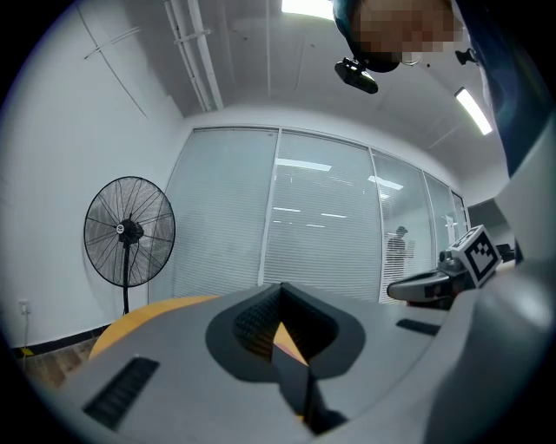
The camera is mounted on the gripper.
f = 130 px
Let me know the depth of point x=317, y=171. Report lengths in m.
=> Estimated at 1.112 m.
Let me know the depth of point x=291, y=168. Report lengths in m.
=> Estimated at 1.103 m.
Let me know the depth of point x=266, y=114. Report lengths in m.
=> Estimated at 1.241 m.
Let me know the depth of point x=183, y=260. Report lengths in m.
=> Estimated at 0.892 m.
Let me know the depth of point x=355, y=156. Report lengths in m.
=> Estimated at 1.185 m.
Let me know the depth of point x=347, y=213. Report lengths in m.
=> Estimated at 1.038 m.
